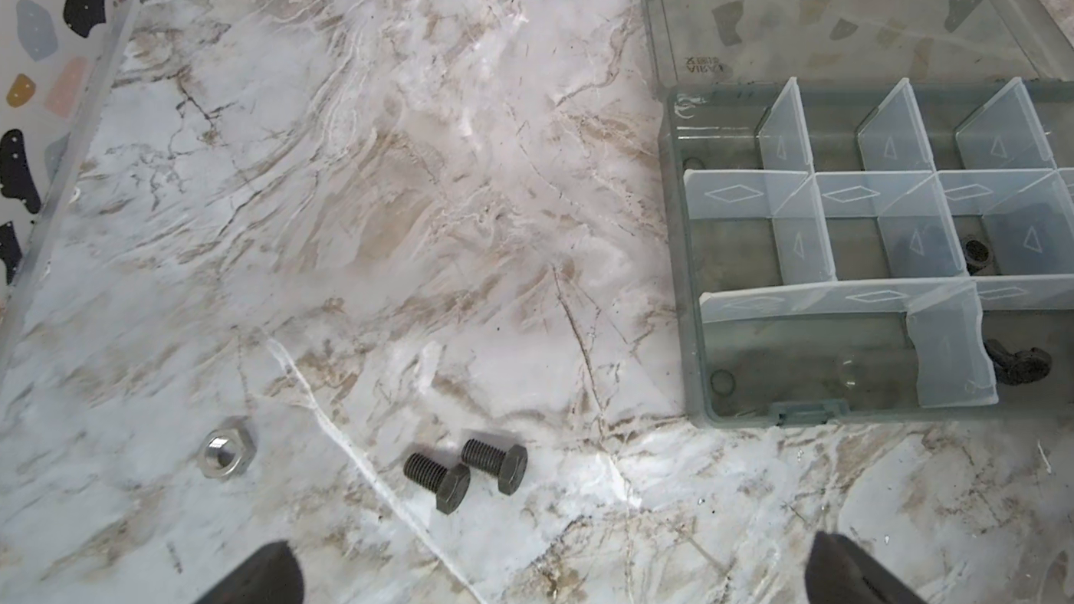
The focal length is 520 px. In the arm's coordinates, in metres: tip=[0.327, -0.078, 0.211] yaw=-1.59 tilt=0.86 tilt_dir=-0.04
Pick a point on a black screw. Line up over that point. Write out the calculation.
Black screw: pixel (497, 461)
Going straight down, the gripper lands at: (543, 533)
Gap right in the picture ~ -0.025 m
Gap up in the picture ~ 0.035 m
Picture right, in the arm's axes = (cos(yaw), sin(yaw)) = (cos(-1.59), sin(-1.59)) = (-0.019, -1.000)
Picture up, in the arm's axes = (-sin(yaw), cos(yaw)) = (1.000, -0.019)
Move = gap right * picture right + gap up * picture up = -0.025 * (-0.019, -1.000) + 0.035 * (1.000, -0.019) = (0.035, 0.024) m
Target = tip + move = (0.327, -0.078) + (0.035, 0.024) = (0.362, -0.054) m
Length of the move = sqrt(0.035**2 + 0.024**2) = 0.042 m
Already lined up (within 0.02 m)? 0.042 >= 0.02, so no
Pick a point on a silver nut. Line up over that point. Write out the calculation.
Silver nut: pixel (226, 451)
Going straight down, the gripper lands at: (543, 533)
Gap right in the picture ~ -0.178 m
Gap up in the picture ~ 0.041 m
Picture right, in the arm's axes = (cos(yaw), sin(yaw)) = (cos(-1.59), sin(-1.59)) = (-0.019, -1.000)
Picture up, in the arm's axes = (-sin(yaw), cos(yaw)) = (1.000, -0.019)
Move = gap right * picture right + gap up * picture up = -0.178 * (-0.019, -1.000) + 0.041 * (1.000, -0.019) = (0.044, 0.177) m
Target = tip + move = (0.327, -0.078) + (0.044, 0.177) = (0.371, 0.099) m
Length of the move = sqrt(0.044**2 + 0.177**2) = 0.182 m
Already lined up (within 0.02 m)? 0.182 >= 0.02, so no
